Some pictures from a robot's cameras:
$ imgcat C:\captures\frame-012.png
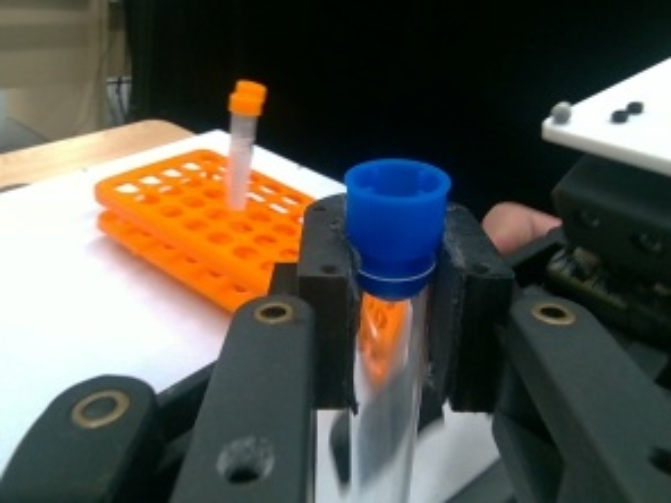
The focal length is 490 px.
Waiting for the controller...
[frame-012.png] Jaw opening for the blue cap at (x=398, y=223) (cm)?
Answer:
1.8 cm
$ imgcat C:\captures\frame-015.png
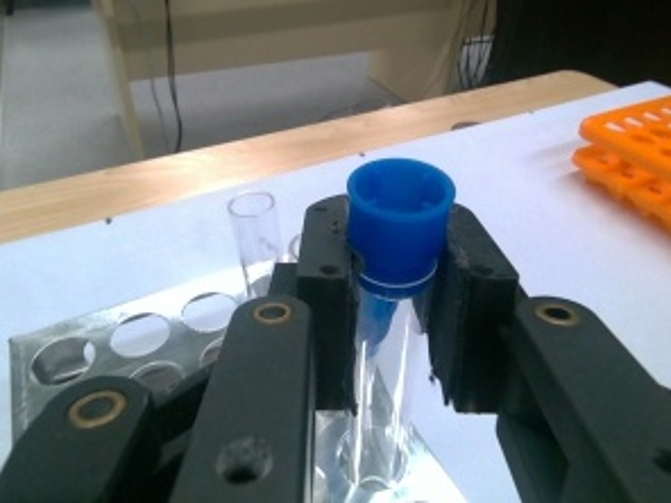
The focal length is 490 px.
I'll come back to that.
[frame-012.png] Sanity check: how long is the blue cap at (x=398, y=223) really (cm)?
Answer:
2.7 cm
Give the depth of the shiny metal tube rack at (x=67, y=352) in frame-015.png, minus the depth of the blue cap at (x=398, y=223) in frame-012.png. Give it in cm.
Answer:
6.7 cm
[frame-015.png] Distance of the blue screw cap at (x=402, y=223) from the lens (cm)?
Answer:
8.5 cm
